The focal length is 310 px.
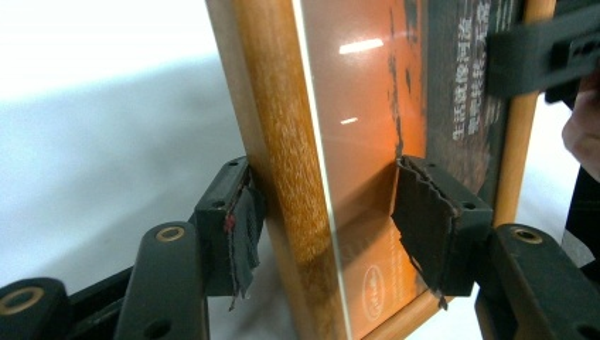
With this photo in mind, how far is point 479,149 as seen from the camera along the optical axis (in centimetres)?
11.9

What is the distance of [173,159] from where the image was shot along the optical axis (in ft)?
0.509

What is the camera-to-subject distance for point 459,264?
7.3 centimetres

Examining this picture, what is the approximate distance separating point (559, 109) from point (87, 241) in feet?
1.811

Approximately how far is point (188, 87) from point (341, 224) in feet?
0.439

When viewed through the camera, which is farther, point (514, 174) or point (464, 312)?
point (464, 312)

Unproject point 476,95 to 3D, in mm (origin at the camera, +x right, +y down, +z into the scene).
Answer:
(60, -26, 104)

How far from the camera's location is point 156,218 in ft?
0.454

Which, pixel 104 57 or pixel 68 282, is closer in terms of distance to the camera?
pixel 68 282

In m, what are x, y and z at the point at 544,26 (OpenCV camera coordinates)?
(0.081, -0.048, 0.102)

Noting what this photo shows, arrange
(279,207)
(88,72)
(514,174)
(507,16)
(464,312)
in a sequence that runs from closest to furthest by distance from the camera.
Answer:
(279,207), (507,16), (514,174), (88,72), (464,312)

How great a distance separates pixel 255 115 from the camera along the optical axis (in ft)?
0.242

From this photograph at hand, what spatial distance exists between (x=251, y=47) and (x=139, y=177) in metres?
0.105

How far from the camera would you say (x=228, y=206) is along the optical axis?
7.1cm

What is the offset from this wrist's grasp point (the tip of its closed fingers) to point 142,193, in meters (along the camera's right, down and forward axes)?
(-0.082, 0.003, 0.027)

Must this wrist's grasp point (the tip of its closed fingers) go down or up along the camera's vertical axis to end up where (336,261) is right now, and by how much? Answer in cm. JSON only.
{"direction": "down", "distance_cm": 2.0}

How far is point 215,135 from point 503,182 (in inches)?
5.68

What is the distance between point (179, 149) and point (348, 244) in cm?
10.6

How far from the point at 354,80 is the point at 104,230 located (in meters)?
0.118

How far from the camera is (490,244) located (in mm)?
68

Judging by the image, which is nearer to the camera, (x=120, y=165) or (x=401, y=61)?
(x=401, y=61)

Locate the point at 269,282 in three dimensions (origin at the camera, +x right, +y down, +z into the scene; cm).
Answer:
(-1.5, 5.3, 14.6)

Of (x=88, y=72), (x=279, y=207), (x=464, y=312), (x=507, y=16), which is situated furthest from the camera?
(x=464, y=312)

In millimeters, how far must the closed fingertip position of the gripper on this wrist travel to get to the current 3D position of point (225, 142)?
81

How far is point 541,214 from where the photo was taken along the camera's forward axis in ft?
0.910

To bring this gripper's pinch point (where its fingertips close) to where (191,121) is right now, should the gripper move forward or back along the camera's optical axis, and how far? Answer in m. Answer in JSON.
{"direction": "forward", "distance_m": 0.056}

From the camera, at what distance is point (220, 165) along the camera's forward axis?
0.541 feet
